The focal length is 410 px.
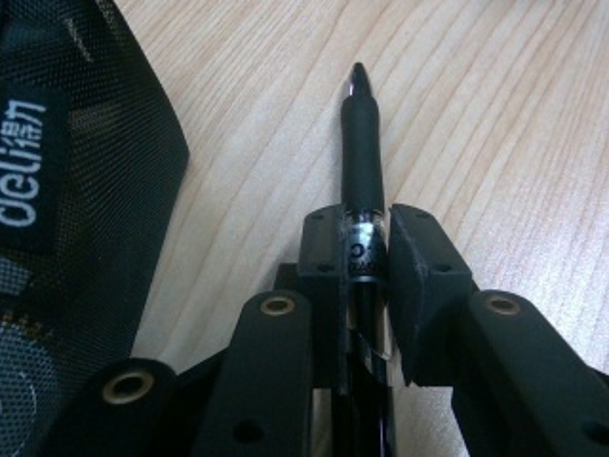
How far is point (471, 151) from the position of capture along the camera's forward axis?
0.123 metres

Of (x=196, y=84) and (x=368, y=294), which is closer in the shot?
(x=368, y=294)

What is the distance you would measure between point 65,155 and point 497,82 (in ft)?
0.416

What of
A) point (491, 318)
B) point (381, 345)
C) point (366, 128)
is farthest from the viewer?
point (366, 128)

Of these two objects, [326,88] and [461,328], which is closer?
[461,328]

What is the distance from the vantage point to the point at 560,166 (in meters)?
0.119

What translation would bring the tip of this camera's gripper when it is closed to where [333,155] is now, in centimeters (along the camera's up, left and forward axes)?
(3.0, 0.7, 1.1)

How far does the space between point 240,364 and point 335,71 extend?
11.0cm

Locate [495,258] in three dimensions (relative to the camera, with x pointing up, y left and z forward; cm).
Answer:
(-0.8, -5.2, 11.0)

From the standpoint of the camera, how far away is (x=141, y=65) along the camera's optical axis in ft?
0.308

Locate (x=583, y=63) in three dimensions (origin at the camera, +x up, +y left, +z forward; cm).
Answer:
(5.6, -9.4, 13.3)

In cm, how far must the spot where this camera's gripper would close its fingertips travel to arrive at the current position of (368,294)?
2.1

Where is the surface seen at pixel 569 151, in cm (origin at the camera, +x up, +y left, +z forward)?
(2.3, -8.1, 12.1)

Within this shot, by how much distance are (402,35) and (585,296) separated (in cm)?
10.3

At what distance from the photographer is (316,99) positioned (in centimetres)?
13.6

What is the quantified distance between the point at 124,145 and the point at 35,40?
0.077ft

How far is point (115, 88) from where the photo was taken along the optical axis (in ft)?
0.268

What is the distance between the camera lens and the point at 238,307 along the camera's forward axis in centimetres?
11.1

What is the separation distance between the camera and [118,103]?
83 mm

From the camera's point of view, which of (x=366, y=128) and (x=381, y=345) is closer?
(x=381, y=345)

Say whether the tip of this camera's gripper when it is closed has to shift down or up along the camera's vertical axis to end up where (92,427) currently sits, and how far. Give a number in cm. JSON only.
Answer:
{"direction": "down", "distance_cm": 1.8}

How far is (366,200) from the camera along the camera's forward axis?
96 mm

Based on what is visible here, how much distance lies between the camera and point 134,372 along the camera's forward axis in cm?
6.2

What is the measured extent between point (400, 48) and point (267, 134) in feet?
0.186

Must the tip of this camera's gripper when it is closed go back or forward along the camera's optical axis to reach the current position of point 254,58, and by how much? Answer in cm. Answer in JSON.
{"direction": "forward", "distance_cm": 3.3}

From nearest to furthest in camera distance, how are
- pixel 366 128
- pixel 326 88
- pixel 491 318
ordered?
pixel 491 318, pixel 366 128, pixel 326 88

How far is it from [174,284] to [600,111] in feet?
0.460
